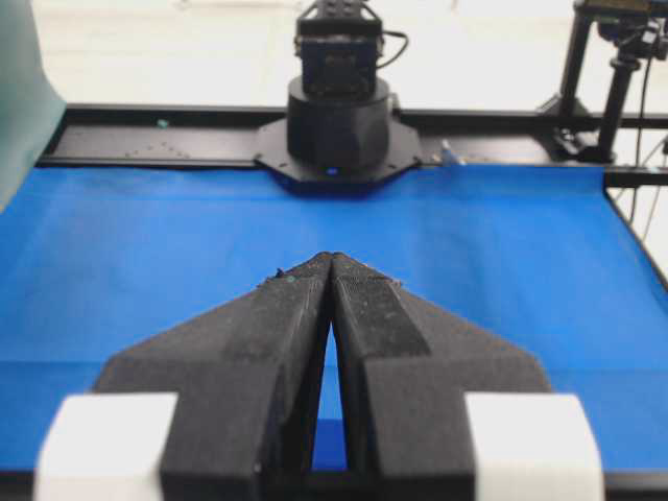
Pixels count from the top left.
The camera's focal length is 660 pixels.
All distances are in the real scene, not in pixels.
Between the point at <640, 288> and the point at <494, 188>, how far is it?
Around 20.2 cm.
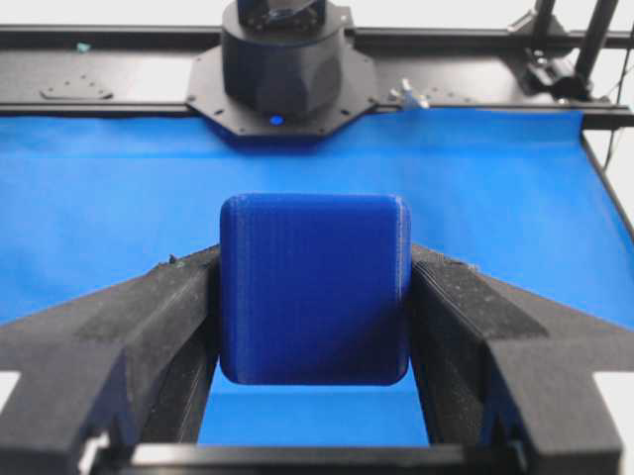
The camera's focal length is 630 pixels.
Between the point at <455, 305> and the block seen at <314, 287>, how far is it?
Around 2.5 cm.
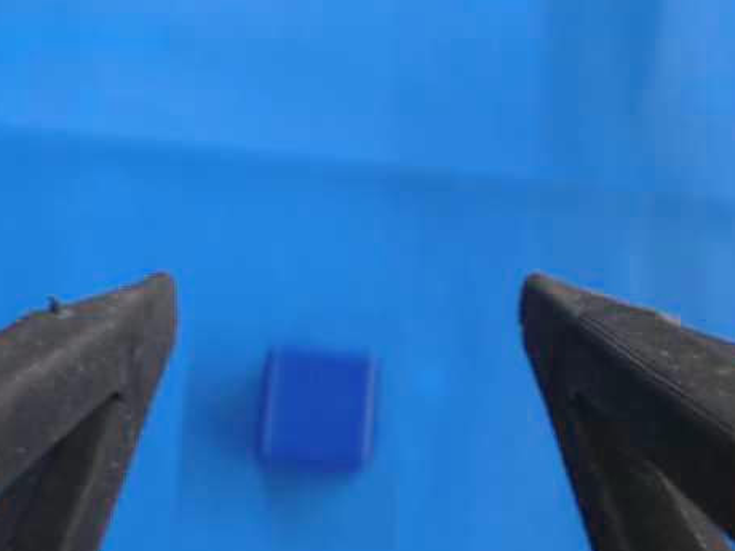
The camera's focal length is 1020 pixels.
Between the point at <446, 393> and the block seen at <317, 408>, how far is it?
Around 6.6 cm.
